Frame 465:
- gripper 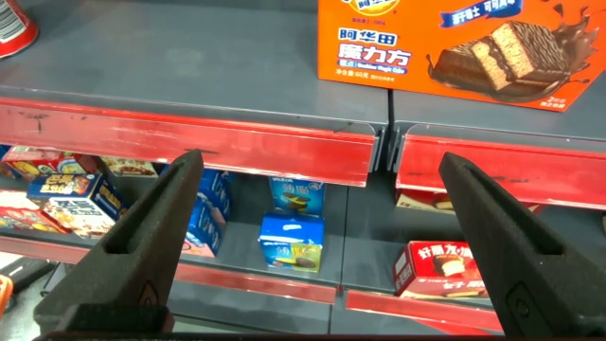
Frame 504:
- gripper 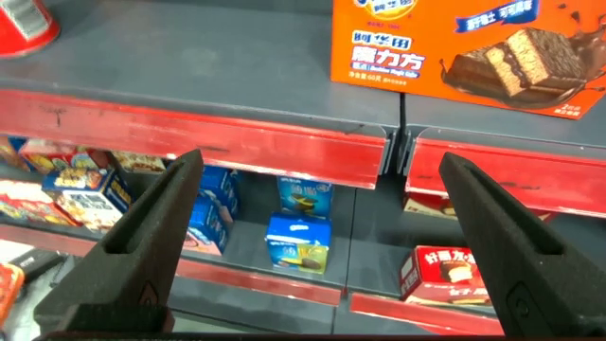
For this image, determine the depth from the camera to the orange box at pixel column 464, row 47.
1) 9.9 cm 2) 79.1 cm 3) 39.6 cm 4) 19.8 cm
4
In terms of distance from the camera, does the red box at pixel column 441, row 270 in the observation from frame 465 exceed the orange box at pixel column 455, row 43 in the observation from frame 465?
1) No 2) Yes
2
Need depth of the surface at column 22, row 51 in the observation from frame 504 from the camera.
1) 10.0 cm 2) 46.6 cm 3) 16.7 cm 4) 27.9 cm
4
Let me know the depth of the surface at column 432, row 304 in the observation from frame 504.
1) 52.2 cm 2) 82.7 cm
1
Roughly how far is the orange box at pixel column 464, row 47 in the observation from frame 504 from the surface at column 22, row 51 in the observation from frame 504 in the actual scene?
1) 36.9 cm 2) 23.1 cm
1
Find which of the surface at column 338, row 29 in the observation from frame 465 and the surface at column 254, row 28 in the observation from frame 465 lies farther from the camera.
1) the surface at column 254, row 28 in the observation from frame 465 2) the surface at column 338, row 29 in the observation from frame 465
1
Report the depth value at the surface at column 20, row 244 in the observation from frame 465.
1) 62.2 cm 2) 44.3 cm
1
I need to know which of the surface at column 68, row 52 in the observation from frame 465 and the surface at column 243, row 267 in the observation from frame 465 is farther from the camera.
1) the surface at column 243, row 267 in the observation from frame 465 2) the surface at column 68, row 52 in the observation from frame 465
1
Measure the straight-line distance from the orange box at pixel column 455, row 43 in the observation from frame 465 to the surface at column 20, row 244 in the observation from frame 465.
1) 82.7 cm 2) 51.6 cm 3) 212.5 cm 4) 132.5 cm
1
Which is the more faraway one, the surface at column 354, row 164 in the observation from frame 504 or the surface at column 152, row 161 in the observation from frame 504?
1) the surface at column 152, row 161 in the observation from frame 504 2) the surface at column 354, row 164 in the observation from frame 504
1
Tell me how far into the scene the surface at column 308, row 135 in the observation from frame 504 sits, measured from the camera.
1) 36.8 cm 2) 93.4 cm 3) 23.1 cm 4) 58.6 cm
3
